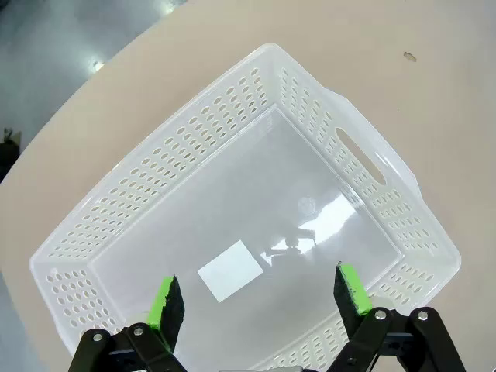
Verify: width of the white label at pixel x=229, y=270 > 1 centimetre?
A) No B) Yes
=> B) Yes
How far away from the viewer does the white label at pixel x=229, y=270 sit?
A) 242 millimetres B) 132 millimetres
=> A) 242 millimetres
